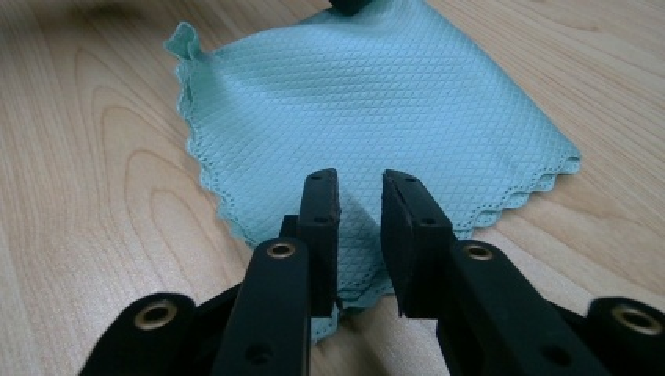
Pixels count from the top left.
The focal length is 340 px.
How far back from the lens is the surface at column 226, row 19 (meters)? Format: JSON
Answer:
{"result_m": 0.177}
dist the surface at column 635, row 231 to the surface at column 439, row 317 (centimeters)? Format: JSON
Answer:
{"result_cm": 9.3}
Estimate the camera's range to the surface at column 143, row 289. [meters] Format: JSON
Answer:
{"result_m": 0.103}
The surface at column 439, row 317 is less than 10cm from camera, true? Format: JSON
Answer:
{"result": true}
